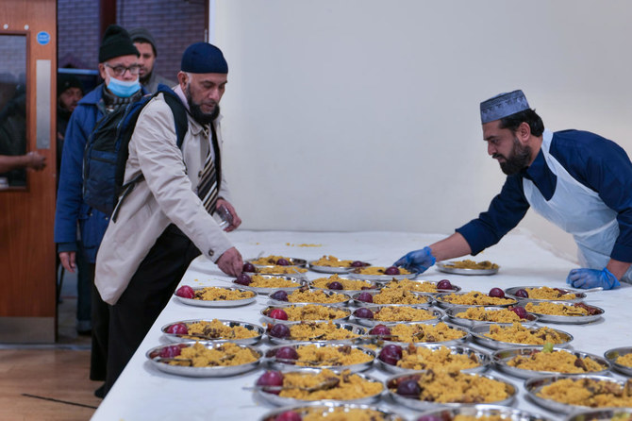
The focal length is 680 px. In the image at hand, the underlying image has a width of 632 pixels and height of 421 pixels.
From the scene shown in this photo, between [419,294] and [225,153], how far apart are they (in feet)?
9.97

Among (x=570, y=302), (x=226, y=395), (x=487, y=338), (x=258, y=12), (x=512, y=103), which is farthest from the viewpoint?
(x=258, y=12)

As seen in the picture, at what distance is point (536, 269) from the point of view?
3.31 m

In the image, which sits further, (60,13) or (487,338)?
(60,13)

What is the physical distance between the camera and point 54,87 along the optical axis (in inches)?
175

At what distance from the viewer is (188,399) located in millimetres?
1270

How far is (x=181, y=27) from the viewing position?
8555mm

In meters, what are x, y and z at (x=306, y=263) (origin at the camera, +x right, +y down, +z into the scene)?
(-0.04, 0.24, 3.08)

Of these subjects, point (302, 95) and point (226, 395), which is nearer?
point (226, 395)

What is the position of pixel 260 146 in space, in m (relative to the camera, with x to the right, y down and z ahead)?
(-0.41, -0.47, 5.01)

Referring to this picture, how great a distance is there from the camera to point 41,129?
4477 mm

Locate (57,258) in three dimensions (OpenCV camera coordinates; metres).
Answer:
(-1.73, 0.32, 4.53)

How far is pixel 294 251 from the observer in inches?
145

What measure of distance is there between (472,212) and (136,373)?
399 centimetres

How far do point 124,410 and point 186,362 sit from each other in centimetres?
19

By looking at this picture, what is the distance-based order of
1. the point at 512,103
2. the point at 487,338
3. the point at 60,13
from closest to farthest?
1. the point at 487,338
2. the point at 512,103
3. the point at 60,13

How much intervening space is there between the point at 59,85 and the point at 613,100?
4.17m

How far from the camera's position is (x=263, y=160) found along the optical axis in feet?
16.5

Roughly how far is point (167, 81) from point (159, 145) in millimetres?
2735

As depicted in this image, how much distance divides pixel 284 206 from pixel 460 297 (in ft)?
9.82

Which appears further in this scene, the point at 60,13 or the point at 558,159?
the point at 60,13

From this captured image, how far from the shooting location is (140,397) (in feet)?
4.21

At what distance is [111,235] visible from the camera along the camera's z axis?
2529 millimetres
